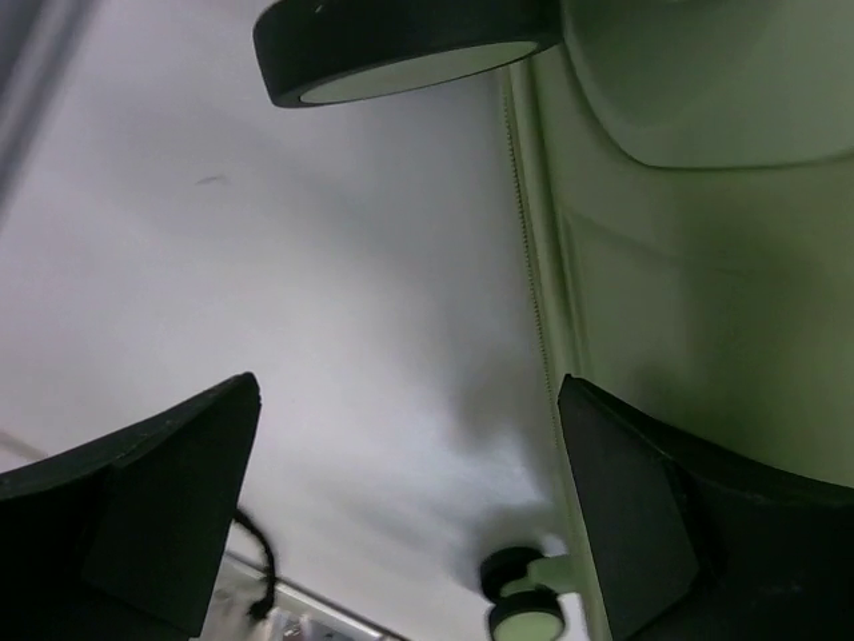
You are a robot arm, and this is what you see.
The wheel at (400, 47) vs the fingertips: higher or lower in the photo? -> Higher.
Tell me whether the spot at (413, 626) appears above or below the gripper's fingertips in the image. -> Below.
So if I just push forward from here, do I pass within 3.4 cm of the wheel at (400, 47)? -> No.
